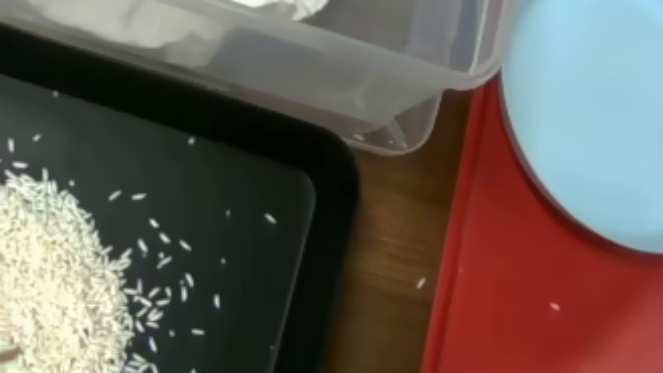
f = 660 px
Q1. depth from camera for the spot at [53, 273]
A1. About 11.3 inches.

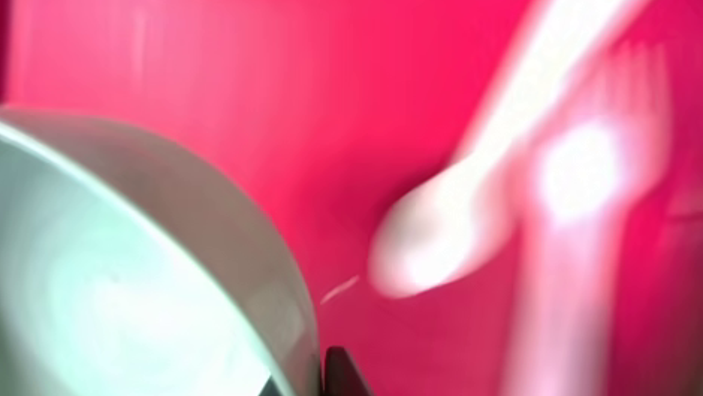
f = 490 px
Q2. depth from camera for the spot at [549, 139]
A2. About 7.3 inches.

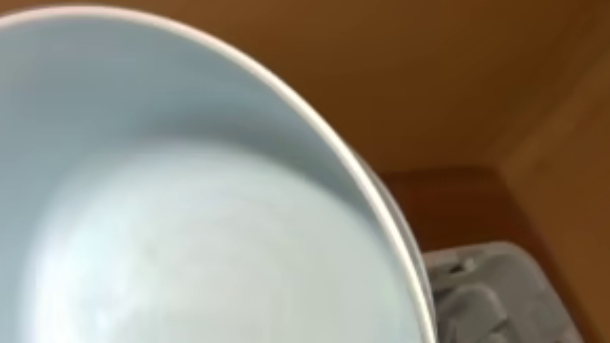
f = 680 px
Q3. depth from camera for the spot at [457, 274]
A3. About 17.6 inches.

